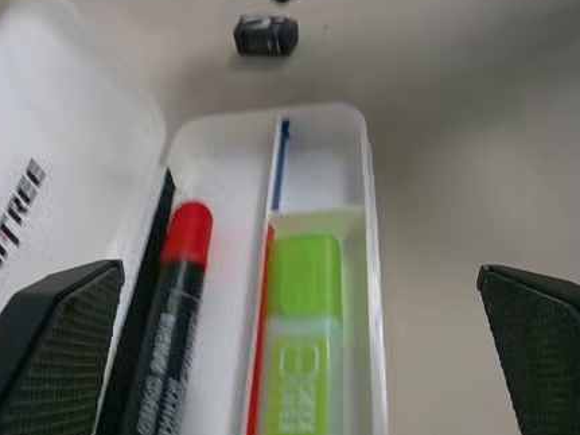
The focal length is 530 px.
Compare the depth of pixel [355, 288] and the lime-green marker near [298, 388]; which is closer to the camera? the lime-green marker near [298, 388]
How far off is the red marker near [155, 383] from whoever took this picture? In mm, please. 161 mm
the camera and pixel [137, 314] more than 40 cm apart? nope
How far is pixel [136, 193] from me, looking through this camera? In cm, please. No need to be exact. 21 cm
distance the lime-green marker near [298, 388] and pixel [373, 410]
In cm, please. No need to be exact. 2 cm
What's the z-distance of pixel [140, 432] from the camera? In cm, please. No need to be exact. 15 cm
